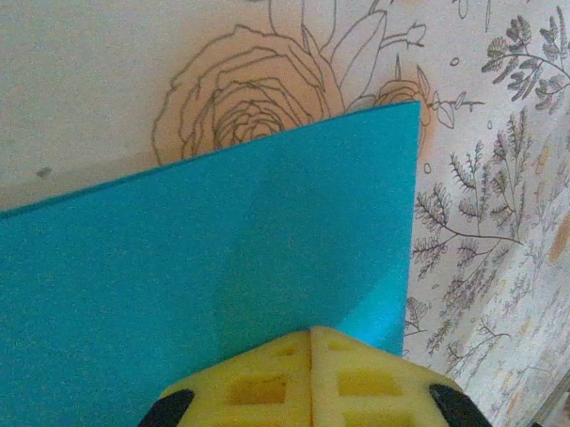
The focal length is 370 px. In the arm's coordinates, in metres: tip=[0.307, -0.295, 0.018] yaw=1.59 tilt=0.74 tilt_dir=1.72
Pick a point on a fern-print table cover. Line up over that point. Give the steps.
Fern-print table cover: at (136, 79)
Spot straight below the gripper: (307, 343)
Gap right in the image ≈ -0.032 m
Gap up in the image ≈ 0.065 m
Image right, in the arm's axes = (cos(yaw), sin(yaw)) = (cos(1.59), sin(1.59)) = (-0.019, 1.000)
Image up, in the arm's axes = (-sin(yaw), cos(yaw)) = (-1.000, -0.019)
Move = gap right * image right + gap up * image up = -0.032 * (-0.019, 1.000) + 0.065 * (-1.000, -0.019) = (-0.064, -0.033) m
New position = tip + move = (0.307, -0.295) + (-0.064, -0.033) = (0.243, -0.328) m
Length of the move = sqrt((-0.064)^2 + (-0.033)^2) = 0.072 m
Lined up already (within 0.02 m)? 0.072 >= 0.02, so no
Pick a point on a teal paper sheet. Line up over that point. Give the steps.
Teal paper sheet: at (138, 279)
Spot straight below the gripper: (307, 343)
Gap right in the image ≈ -0.037 m
Gap up in the image ≈ 0.035 m
Image right, in the arm's axes = (cos(yaw), sin(yaw)) = (cos(1.59), sin(1.59)) = (-0.019, 1.000)
Image up, in the arm's axes = (-sin(yaw), cos(yaw)) = (-1.000, -0.019)
Move = gap right * image right + gap up * image up = -0.037 * (-0.019, 1.000) + 0.035 * (-1.000, -0.019) = (-0.034, -0.038) m
New position = tip + move = (0.307, -0.295) + (-0.034, -0.038) = (0.273, -0.333) m
Length of the move = sqrt((-0.034)^2 + (-0.038)^2) = 0.051 m
Lined up already (within 0.02 m)? 0.051 >= 0.02, so no
